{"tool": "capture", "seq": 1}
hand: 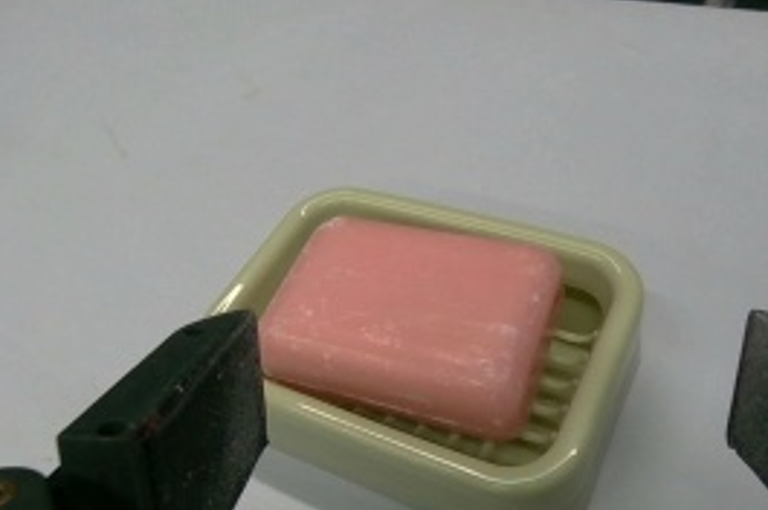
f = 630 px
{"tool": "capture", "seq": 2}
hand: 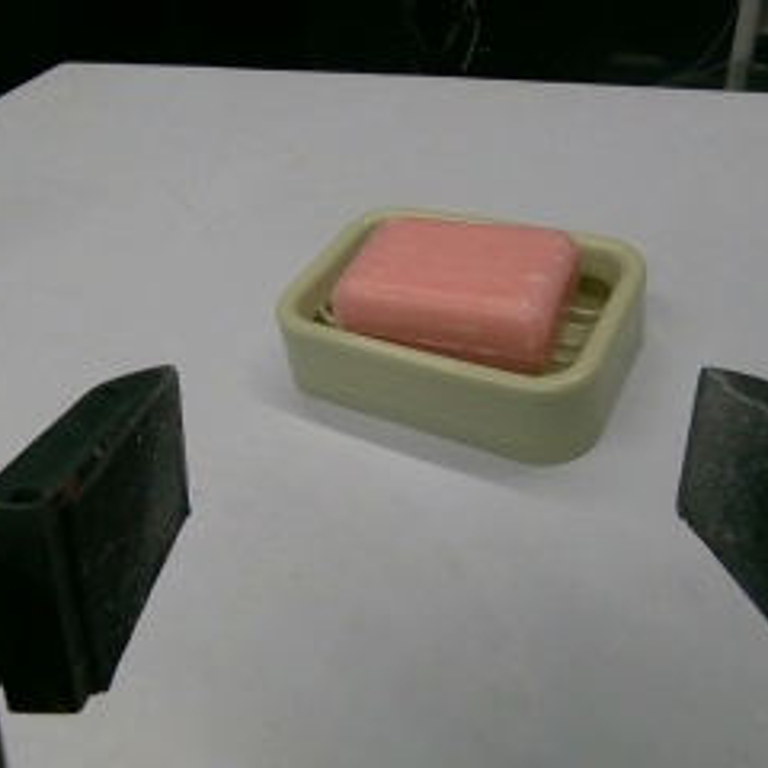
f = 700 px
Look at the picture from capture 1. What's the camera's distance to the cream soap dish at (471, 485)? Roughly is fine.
15cm
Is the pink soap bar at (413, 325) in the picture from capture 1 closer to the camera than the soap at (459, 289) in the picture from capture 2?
yes
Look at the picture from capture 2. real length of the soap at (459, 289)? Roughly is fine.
8cm
